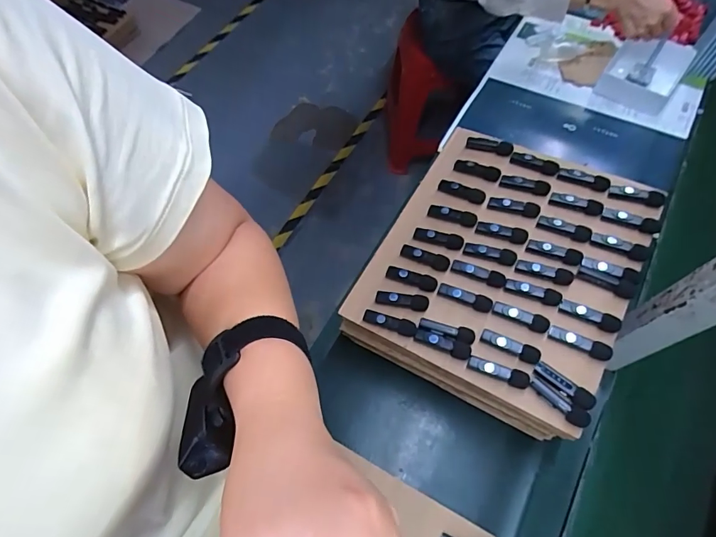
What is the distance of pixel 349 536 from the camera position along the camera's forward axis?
0.547 feet

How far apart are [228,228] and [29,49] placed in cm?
18.5

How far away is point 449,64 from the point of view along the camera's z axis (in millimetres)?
1254

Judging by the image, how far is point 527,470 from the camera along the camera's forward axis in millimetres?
573

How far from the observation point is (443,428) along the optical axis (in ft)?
2.017

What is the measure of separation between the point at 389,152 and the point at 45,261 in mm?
1570

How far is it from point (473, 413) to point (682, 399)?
0.979 feet

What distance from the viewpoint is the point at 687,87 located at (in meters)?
0.833

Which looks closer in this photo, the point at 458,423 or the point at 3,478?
the point at 3,478

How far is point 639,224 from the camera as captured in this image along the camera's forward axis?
0.531 meters

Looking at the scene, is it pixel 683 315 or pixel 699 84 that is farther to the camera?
pixel 699 84

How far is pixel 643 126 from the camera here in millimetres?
810

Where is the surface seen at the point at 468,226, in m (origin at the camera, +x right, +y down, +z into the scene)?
(0.148, -0.057, 0.579)

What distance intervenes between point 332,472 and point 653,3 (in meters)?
0.864

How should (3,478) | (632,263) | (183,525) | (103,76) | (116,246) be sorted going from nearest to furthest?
1. (3,478)
2. (103,76)
3. (116,246)
4. (183,525)
5. (632,263)

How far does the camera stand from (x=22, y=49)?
6.44 inches

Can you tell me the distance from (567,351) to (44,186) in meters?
0.498

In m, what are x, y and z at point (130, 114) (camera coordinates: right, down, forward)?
(-0.114, -0.077, 0.217)

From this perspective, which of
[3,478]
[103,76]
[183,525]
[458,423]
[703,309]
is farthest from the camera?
[458,423]

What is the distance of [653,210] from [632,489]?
402 millimetres

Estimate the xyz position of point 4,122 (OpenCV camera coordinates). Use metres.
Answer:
(-0.132, -0.054, 0.161)

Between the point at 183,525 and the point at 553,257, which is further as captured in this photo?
the point at 553,257

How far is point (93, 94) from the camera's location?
196mm
